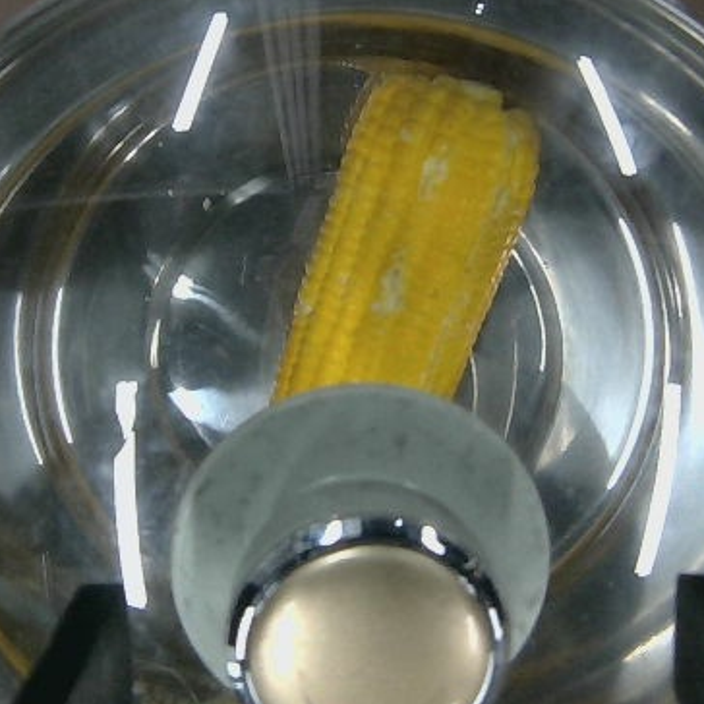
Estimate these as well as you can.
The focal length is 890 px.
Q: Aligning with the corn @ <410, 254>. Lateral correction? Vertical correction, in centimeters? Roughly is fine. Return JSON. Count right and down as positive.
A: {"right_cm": 1, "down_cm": -6}
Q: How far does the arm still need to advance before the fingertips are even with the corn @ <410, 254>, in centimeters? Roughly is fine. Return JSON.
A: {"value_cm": 7}
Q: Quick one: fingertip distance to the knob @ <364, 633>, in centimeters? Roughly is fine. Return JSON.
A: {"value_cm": 2}
